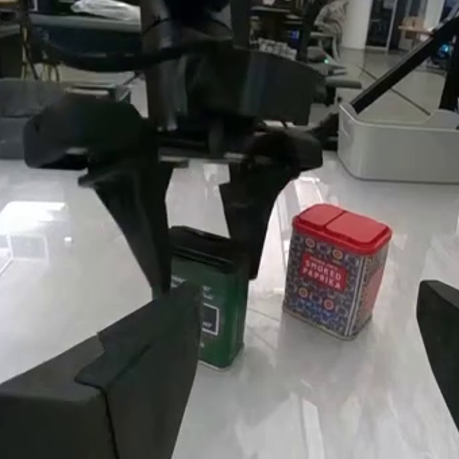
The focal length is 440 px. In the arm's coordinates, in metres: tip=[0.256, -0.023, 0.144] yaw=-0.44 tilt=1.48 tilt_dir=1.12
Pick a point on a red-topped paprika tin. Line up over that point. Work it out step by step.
Red-topped paprika tin: at (336, 272)
Where the gripper would land: below the picture
Gap right in the picture ~ 0.044 m
Gap up in the picture ~ 0.176 m
Picture right, in the arm's axes = (cos(yaw), sin(yaw)) = (cos(-0.44), sin(-0.44)) = (0.905, -0.426)
Picture up, in the arm's axes = (-sin(yaw), cos(yaw)) = (0.426, 0.905)
Move = gap right * picture right + gap up * picture up = 0.044 * (0.905, -0.426) + 0.176 * (0.426, 0.905) = (0.115, 0.141) m
Target = tip + move = (0.256, -0.023) + (0.115, 0.141) = (0.371, 0.118) m
Distance to move = sqrt(0.115**2 + 0.141**2) = 0.182 m
Already lined up (within 0.02 m)? 0.182 >= 0.02, so no
